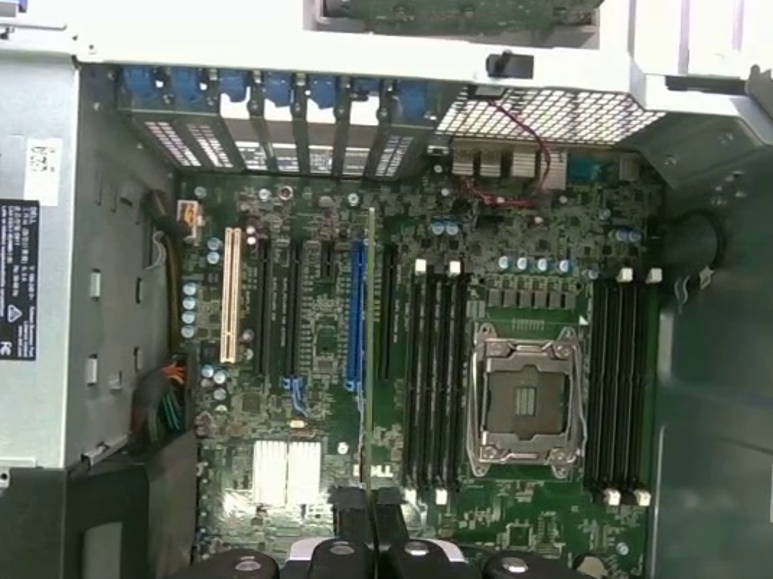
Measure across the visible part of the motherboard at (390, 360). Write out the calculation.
Real size ~ 30.4 cm
Opposite edges: (187, 352), (644, 371)
Apparent size = sqrt((644 - 187)**2 + (371 - 352)**2) = 457 px
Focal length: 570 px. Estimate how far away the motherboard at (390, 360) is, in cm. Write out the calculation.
Distance from the camera = focal length * real size / apparent size = 570 * 30.4 / 457 = 37.9 cm
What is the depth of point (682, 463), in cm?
35.6
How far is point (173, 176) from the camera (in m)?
0.363
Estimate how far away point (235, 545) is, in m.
0.376
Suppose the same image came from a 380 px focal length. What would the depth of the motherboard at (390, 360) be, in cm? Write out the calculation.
Distance from the camera = focal length * real size / apparent size = 380 * 30.4 / 457 = 25.3 cm
